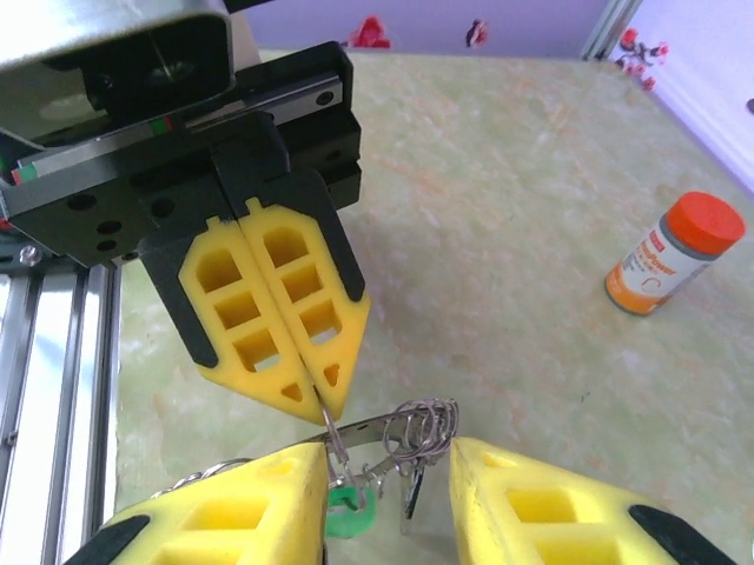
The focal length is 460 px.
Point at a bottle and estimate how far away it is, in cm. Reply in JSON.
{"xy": [700, 226], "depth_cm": 33.8}
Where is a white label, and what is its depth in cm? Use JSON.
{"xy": [655, 267], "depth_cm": 37.5}
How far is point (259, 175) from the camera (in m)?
0.12
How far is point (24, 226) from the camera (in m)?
0.12
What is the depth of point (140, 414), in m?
0.29
